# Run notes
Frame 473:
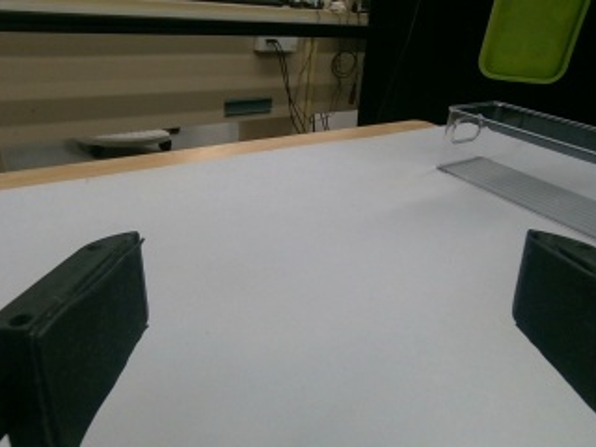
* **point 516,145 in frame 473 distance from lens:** 16.0 in
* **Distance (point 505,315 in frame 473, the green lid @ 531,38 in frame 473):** 10.7 in
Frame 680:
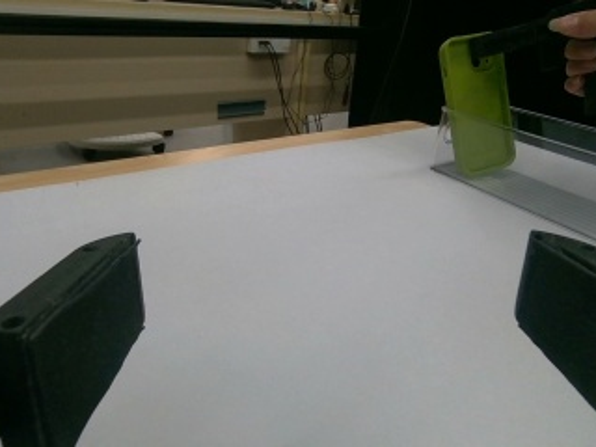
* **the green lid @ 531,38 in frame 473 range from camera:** 14.9 in
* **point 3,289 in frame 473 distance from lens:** 9.5 in
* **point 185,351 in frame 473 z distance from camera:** 8.4 in
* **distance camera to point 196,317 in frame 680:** 9.3 in
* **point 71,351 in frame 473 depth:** 2.5 in
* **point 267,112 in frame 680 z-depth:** 66.0 in
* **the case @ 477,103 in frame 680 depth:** 18.7 in
